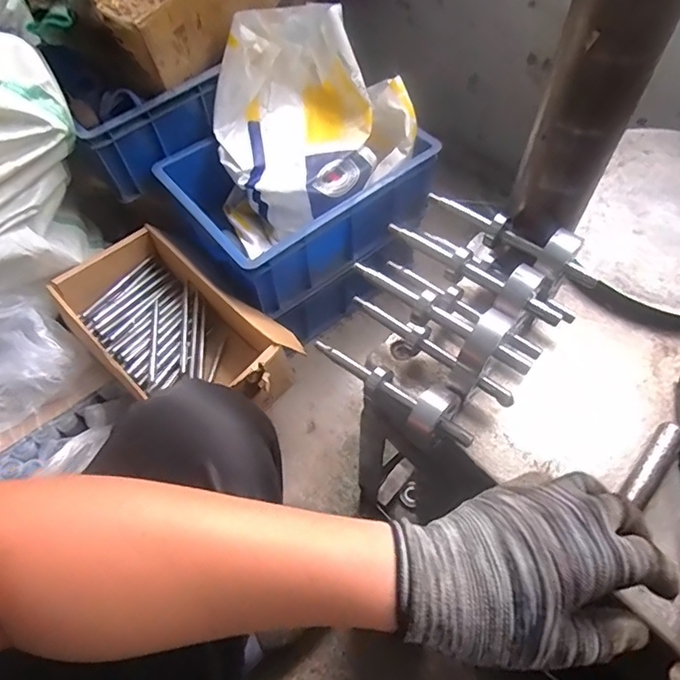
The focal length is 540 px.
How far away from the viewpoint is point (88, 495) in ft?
1.06

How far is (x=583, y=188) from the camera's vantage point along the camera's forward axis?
44.0 centimetres

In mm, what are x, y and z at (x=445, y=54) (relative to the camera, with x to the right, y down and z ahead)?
(227, -612, 1152)

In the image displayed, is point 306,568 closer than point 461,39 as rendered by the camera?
Yes

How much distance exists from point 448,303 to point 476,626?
27.5 centimetres

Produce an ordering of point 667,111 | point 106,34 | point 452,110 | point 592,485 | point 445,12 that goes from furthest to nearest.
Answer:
1. point 452,110
2. point 445,12
3. point 667,111
4. point 106,34
5. point 592,485

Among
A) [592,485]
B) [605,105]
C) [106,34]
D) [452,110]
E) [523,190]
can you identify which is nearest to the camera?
[592,485]

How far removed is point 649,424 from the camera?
45.9 centimetres

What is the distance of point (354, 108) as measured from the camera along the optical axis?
90.7cm

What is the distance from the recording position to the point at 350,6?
1187mm

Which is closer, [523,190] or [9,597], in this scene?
[9,597]

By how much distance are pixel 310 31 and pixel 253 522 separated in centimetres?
85.2

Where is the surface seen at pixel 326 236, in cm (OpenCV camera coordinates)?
(-2.1, -16.4, 84.6)

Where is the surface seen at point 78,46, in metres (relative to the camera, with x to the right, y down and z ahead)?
(-0.386, -0.434, 0.793)

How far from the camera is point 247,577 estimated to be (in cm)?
30.8

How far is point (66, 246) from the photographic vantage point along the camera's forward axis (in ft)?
2.91

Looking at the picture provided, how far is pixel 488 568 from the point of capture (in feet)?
0.95

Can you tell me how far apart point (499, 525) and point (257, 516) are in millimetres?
144

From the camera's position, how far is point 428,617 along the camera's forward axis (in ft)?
0.94

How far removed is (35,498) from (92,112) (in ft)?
2.29

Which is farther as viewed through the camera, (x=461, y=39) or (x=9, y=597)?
(x=461, y=39)

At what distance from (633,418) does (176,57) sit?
2.554 feet

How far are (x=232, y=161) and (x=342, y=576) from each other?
0.77m
